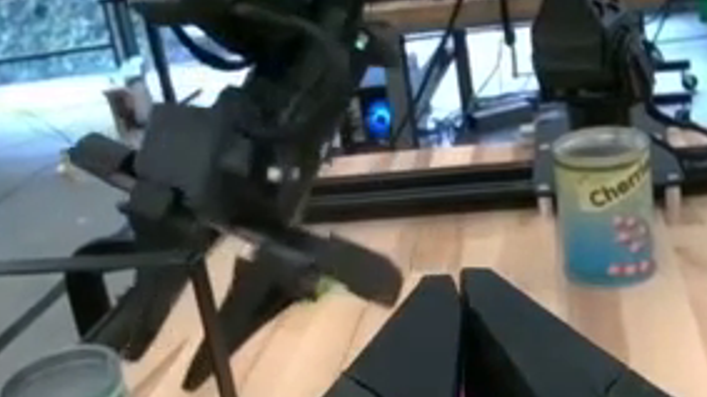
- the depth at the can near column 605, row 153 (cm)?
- 56.2 centimetres
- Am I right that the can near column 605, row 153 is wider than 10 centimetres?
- No
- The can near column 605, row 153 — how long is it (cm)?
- 11.1 centimetres
